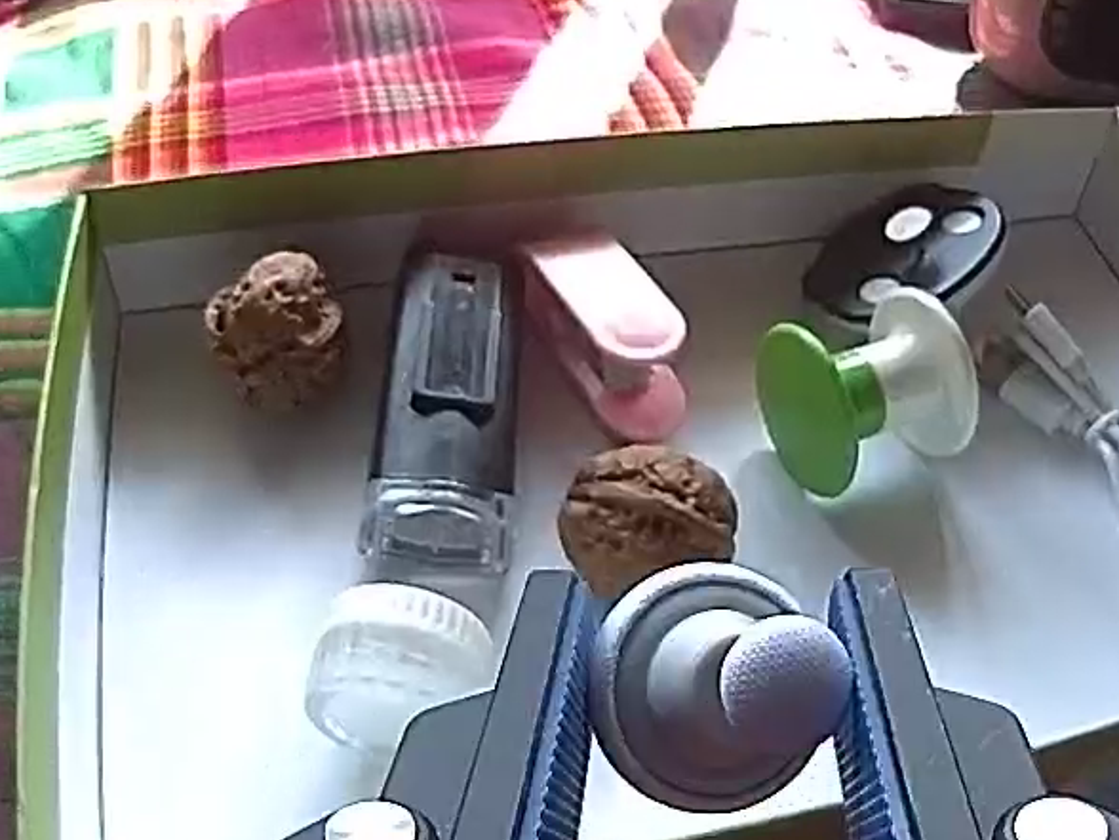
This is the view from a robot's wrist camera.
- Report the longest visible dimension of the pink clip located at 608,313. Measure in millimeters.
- 45mm
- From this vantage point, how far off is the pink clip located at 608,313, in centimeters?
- 22.0cm
